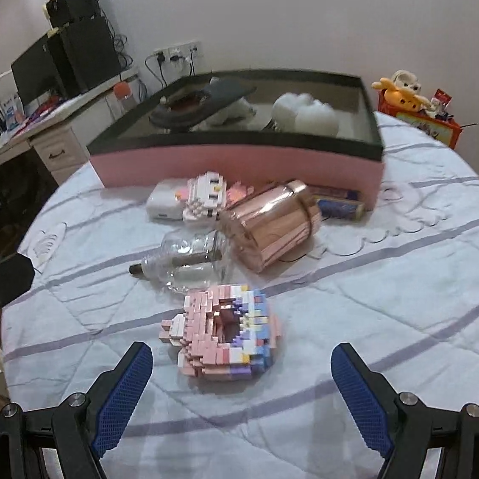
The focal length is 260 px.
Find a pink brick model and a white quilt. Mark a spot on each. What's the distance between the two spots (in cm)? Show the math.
Pink brick model: pixel (227, 332), depth ≈ 13.7 cm
White quilt: pixel (422, 286), depth ≈ 14.5 cm
Gap across the image ≈ 13.2 cm
Depth gap = 14.5 - 13.7 = 0.8 cm
Total distance = √(gap across the image² + depth gap²) = √(13.2² + 0.8²) = 13.2 cm
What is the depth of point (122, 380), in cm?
8.4
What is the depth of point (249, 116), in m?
0.306
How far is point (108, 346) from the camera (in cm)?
15.3
